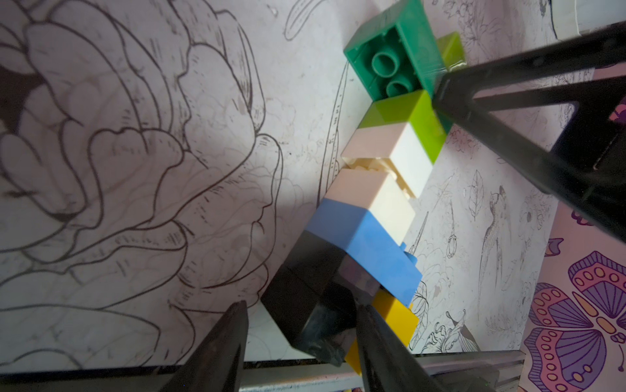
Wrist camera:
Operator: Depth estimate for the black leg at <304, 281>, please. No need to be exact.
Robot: 10 cm.
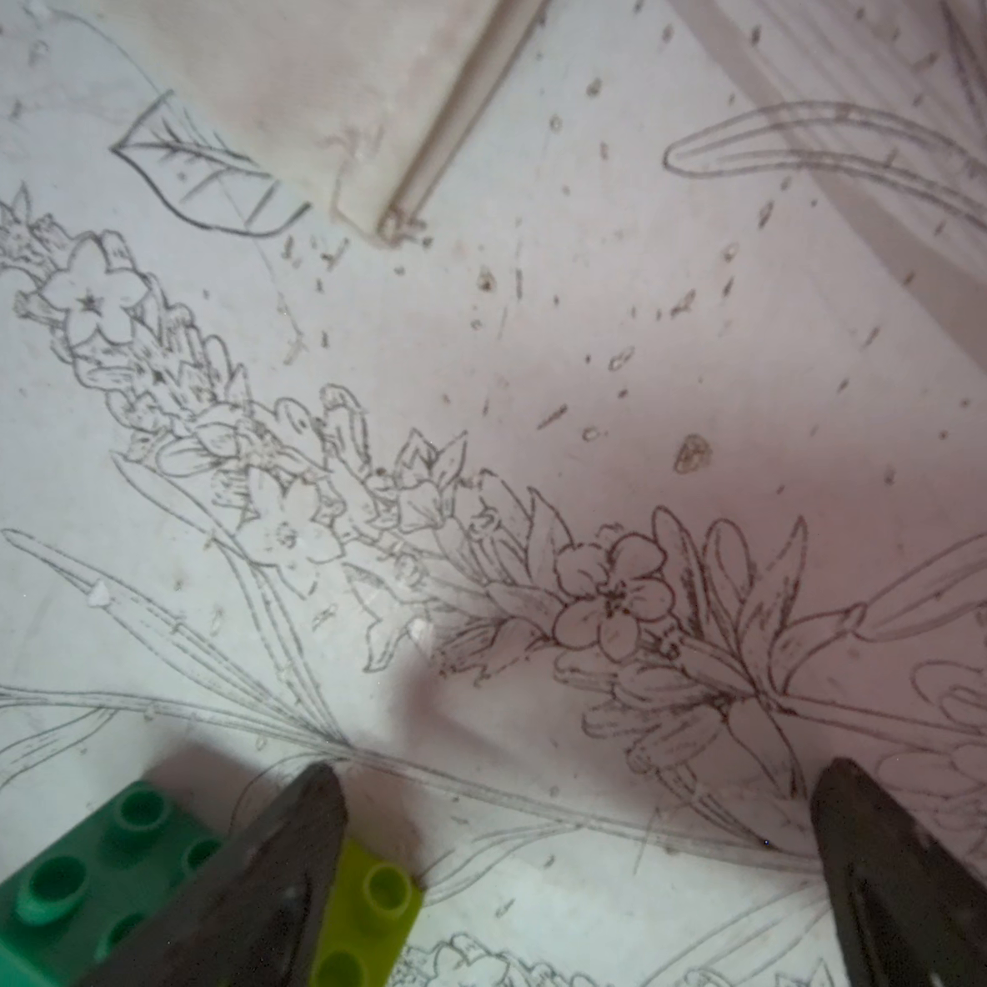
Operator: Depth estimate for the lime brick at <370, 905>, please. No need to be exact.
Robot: 11 cm.
